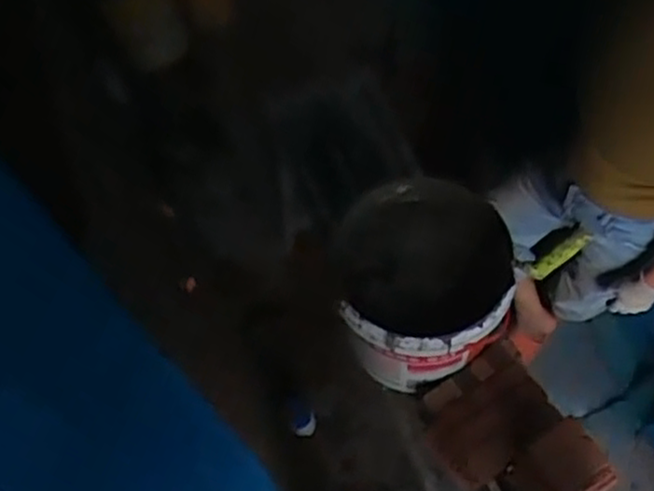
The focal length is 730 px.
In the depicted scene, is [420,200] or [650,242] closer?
[420,200]

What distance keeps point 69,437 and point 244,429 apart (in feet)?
5.27

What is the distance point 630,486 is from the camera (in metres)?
2.11

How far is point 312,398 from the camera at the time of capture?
83.55 inches

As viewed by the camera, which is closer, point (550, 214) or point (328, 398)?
point (550, 214)

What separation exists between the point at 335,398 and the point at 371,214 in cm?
100.1

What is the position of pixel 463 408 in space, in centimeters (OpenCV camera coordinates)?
(24.9, 29.7, 132.4)

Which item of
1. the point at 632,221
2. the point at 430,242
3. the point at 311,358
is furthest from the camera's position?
the point at 311,358

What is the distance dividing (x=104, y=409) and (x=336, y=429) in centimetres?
160.5

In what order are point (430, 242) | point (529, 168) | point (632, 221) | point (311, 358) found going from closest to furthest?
1. point (430, 242)
2. point (632, 221)
3. point (529, 168)
4. point (311, 358)

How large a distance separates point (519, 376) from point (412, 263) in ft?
0.97

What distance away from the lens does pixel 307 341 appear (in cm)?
199.9

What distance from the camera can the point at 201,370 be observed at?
198.5 cm

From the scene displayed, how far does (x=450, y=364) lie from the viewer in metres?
1.31

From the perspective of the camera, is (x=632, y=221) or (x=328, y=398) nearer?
(x=632, y=221)

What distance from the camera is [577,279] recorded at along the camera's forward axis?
1.81 meters

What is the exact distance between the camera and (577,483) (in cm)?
112.3

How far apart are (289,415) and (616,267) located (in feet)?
3.29

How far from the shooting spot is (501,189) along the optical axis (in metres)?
1.79

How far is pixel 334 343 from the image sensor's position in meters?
2.01

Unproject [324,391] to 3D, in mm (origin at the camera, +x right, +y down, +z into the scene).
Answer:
(-8, 431, 2150)

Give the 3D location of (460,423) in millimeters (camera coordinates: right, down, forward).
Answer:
(241, 321, 1307)

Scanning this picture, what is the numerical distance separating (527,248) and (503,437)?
872 mm
